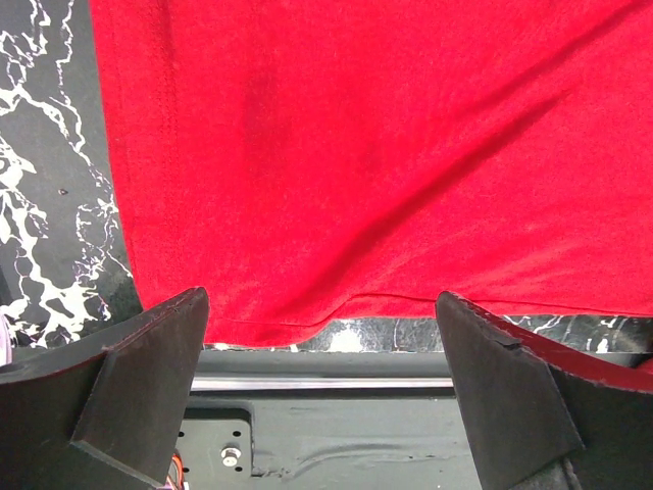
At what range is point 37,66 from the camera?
183 millimetres

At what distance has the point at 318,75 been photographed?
0.629ft

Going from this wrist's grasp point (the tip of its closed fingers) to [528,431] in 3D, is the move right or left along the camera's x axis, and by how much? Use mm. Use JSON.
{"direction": "right", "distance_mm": 45}

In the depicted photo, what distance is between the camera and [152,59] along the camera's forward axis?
0.183 m

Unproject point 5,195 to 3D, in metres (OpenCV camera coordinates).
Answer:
(-0.171, -0.028, 0.209)

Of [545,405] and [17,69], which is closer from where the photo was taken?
[545,405]

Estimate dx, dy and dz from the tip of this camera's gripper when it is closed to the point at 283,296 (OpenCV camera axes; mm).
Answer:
(-25, 10, 92)

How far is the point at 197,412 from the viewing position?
28.4 cm

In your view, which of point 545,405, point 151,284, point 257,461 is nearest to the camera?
point 545,405

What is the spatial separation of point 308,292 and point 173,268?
80 mm

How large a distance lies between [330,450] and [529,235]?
0.711 ft

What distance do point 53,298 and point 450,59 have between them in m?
0.261

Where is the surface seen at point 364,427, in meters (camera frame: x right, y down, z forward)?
(0.028, 0.136, 0.303)

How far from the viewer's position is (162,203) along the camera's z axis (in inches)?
8.41

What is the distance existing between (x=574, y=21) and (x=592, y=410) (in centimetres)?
19.8

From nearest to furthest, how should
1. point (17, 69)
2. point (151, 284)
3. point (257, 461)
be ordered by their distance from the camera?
point (17, 69) < point (151, 284) < point (257, 461)

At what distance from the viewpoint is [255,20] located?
0.180m

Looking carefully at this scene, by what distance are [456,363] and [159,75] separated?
0.590ft

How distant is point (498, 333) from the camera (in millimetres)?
101

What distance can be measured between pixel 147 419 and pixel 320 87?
160 mm

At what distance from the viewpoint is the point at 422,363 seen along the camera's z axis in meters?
0.287

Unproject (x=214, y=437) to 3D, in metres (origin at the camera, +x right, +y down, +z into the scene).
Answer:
(-0.084, 0.141, 0.294)

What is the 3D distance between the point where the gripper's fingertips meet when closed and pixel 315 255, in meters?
0.084

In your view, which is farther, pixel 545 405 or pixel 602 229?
pixel 602 229

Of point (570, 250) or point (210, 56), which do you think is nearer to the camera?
point (210, 56)

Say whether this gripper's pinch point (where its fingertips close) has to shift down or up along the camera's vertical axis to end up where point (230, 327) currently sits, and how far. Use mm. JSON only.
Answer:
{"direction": "down", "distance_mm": 30}

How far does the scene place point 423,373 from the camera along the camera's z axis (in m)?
0.292
